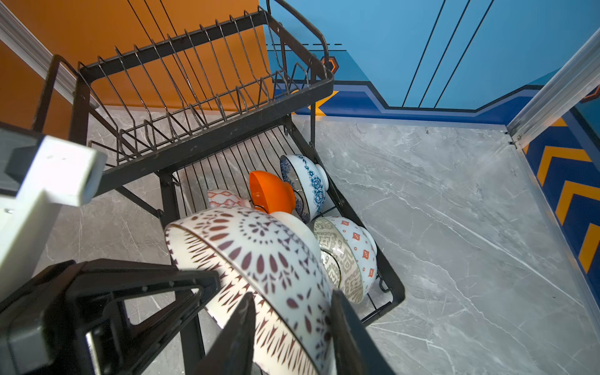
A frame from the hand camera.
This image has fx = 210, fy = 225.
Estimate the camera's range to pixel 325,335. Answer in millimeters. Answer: 90 mm
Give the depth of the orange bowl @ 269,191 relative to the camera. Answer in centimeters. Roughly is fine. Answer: 31 cm
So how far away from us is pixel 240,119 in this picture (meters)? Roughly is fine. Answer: 0.20 m
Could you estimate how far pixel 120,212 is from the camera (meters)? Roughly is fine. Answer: 0.45 m
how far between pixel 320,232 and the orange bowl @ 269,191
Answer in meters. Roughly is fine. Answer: 0.09 m
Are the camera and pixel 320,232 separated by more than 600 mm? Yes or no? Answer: no
